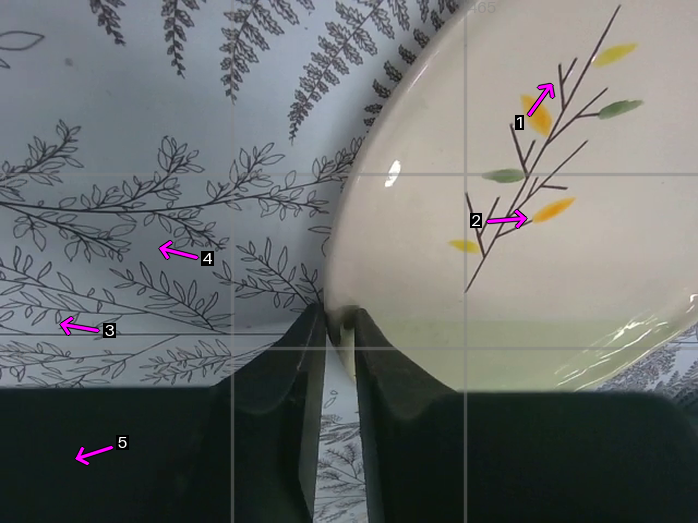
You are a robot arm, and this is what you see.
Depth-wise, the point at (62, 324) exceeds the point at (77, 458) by 9.5cm.
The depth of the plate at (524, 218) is 14.4cm.
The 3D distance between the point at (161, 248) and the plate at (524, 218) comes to 11.6cm.
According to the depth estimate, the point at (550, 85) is 11.7cm from the camera.
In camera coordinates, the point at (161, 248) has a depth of 12.1cm.
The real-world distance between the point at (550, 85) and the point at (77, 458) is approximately 13.2cm.
